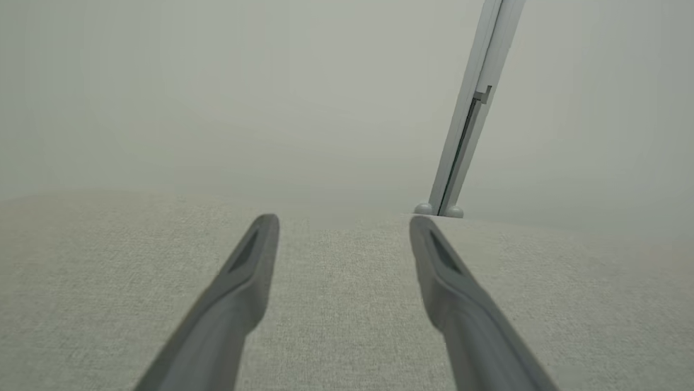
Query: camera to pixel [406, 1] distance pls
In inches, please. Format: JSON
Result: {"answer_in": 22.9}
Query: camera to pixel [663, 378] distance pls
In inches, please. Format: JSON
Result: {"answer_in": 9.5}
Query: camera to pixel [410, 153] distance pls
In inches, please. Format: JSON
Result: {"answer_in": 27.8}
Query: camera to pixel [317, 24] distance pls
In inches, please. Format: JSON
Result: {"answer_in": 23.6}
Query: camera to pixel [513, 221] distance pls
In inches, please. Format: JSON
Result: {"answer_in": 30.8}
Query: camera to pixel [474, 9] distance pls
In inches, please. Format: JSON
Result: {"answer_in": 23.2}
